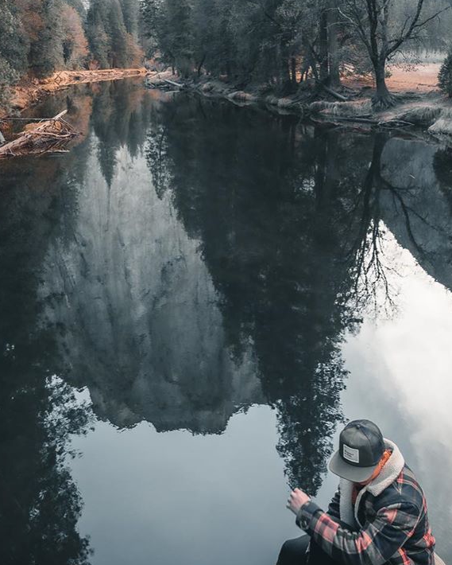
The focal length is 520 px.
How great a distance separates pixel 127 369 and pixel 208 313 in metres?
1.63

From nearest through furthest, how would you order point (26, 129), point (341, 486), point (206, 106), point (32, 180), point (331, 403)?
1. point (341, 486)
2. point (331, 403)
3. point (32, 180)
4. point (26, 129)
5. point (206, 106)

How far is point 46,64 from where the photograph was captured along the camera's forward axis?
4231 centimetres

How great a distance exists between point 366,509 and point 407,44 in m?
54.2

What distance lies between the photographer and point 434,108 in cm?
2523

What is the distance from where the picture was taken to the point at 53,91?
148 ft

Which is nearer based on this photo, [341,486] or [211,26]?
[341,486]

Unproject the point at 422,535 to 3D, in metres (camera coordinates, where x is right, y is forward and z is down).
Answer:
(1.00, 2.87, 1.26)

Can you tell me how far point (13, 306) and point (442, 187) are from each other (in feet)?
38.6

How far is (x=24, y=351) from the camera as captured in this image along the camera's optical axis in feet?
22.4

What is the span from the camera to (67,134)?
21989mm

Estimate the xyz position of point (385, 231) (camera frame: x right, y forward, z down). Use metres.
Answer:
(3.45, 11.14, -1.14)

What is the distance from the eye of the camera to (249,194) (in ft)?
44.5

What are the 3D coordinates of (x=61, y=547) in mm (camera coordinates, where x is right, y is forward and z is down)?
(-1235, 4268, 1940)

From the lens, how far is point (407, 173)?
52.5 ft

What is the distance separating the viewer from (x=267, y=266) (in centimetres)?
930

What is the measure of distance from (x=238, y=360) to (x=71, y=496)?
254 centimetres

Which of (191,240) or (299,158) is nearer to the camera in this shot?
(191,240)

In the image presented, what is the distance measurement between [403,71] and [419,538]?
172 ft

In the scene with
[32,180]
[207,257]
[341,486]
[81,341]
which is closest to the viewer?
[341,486]

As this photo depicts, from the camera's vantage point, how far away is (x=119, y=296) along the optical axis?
27.6 ft

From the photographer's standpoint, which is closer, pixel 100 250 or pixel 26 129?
pixel 100 250

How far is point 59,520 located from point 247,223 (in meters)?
7.89
